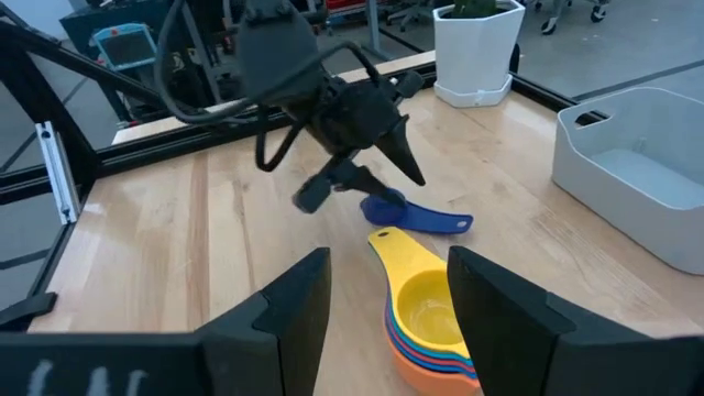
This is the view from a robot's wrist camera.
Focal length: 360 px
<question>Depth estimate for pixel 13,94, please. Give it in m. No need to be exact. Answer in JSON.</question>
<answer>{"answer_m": 0.47}</answer>
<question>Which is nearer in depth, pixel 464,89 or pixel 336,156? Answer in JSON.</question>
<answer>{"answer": "pixel 336,156"}</answer>
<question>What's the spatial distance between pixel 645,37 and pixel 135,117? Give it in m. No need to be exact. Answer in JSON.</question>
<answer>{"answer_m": 3.81}</answer>
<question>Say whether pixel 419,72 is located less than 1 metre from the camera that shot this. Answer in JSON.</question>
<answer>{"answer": true}</answer>
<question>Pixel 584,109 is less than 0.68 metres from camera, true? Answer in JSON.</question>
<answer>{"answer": true}</answer>
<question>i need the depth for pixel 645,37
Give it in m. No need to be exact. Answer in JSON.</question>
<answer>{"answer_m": 2.78}</answer>
